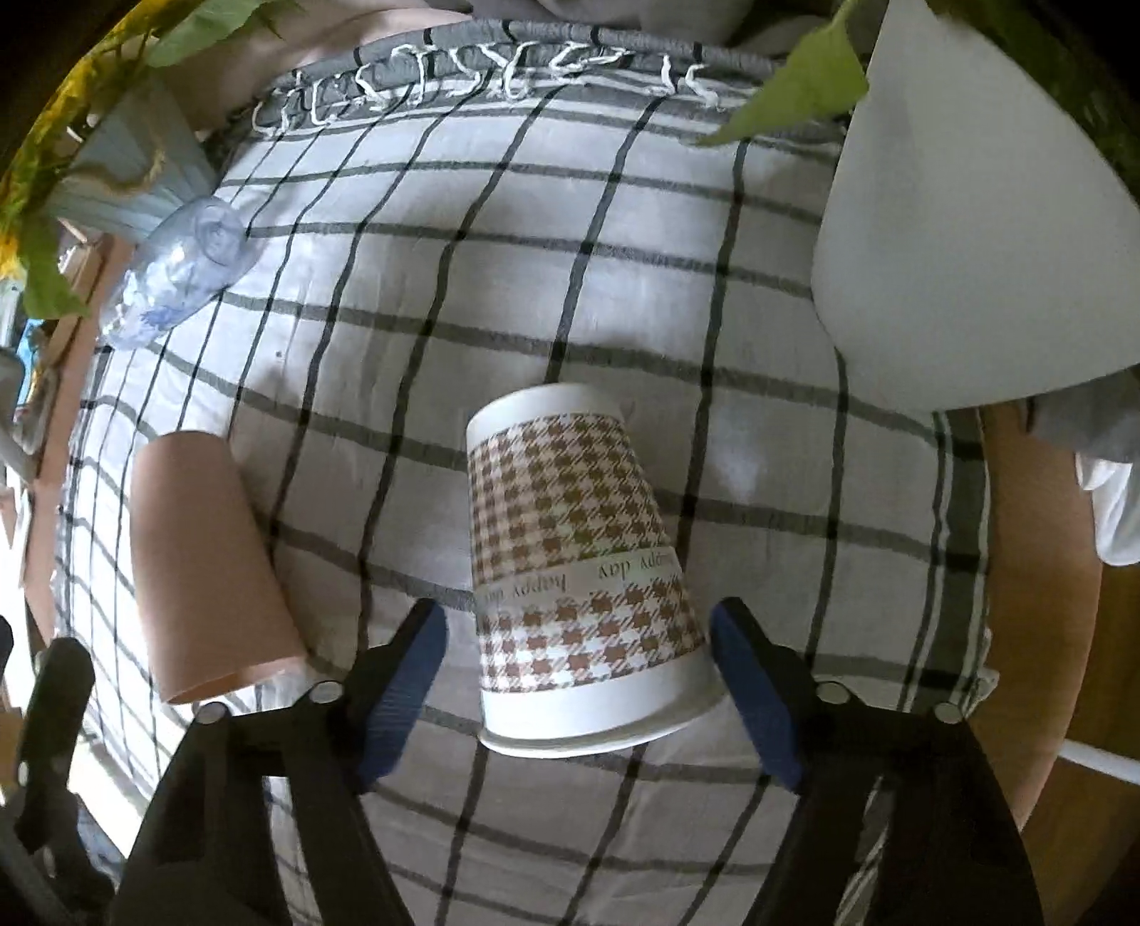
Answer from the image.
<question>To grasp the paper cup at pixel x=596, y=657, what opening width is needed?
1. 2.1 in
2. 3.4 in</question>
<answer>1. 2.1 in</answer>
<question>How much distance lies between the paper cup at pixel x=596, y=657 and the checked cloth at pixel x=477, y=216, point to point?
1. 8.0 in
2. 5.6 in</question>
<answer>1. 8.0 in</answer>
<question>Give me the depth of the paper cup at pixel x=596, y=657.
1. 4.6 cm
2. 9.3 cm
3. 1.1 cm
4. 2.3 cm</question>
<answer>2. 9.3 cm</answer>
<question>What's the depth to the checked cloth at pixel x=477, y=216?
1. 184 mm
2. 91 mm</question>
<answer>1. 184 mm</answer>
